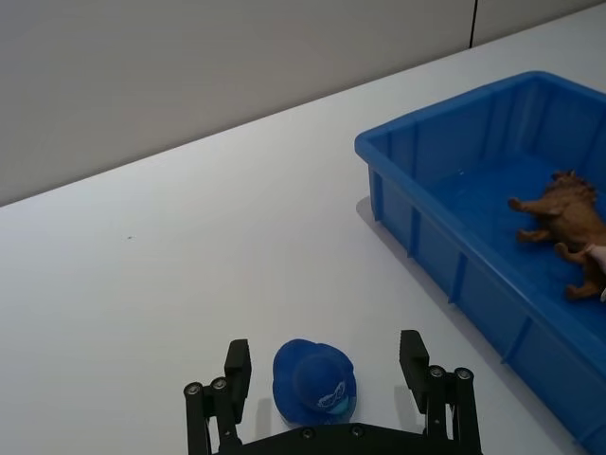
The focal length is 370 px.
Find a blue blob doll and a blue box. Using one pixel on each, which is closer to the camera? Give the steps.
Blue blob doll: at (314, 382), depth ~ 17.4 cm
Blue box: at (417, 153), depth ~ 29.3 cm
Depths: 17.4 < 29.3
Closer to the camera: blue blob doll
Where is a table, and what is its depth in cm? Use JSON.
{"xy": [143, 285], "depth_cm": 28.8}
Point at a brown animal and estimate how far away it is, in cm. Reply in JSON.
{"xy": [567, 211], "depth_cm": 24.2}
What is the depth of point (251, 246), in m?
0.30
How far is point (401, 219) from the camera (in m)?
0.26
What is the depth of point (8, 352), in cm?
26.0
